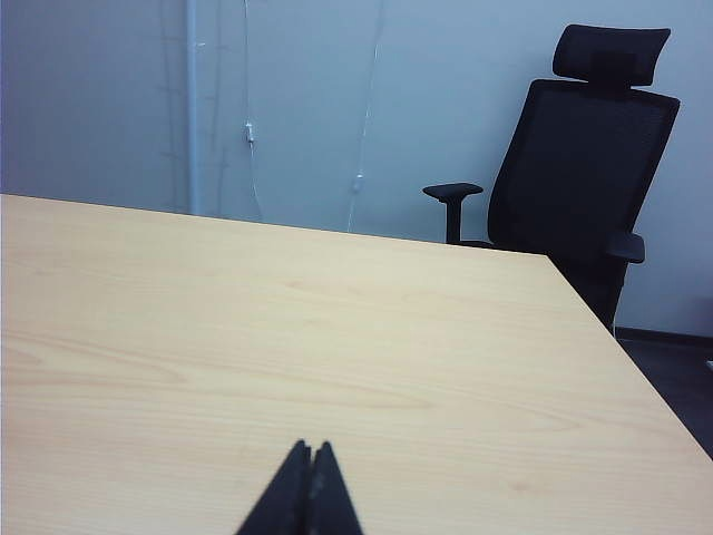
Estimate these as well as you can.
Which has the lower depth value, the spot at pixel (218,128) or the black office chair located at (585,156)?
Between the spot at pixel (218,128) and the black office chair located at (585,156), the one that comes first in depth is the black office chair located at (585,156).
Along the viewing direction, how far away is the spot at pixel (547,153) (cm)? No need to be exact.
Relative to the camera, the spot at pixel (547,153) sits at a depth of 158 cm.
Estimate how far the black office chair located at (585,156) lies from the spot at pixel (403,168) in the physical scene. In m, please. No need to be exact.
As the crow flies, the spot at pixel (403,168) to the black office chair located at (585,156) is 0.62 m.
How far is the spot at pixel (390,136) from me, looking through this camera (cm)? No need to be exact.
The range from the camera to the spot at pixel (390,136) is 181 cm.
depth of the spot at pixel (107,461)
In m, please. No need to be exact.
The distance between the lens and the spot at pixel (107,461) is 0.31 m.
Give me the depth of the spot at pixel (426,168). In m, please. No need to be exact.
The distance between the lens and the spot at pixel (426,168) is 1.84 m.
